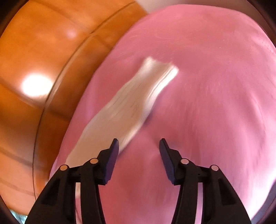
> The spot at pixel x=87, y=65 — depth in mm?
Around 384 millimetres
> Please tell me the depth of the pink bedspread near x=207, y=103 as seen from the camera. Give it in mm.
Around 117 millimetres
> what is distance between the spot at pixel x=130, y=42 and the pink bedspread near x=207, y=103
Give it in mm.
Around 312 millimetres
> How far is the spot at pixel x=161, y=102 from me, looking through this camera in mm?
Around 164 millimetres
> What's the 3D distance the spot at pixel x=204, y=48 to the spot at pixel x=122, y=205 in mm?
Around 307 millimetres
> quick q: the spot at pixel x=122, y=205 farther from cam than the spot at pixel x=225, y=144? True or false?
True
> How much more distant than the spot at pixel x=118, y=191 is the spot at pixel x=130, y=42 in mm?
Around 151 millimetres
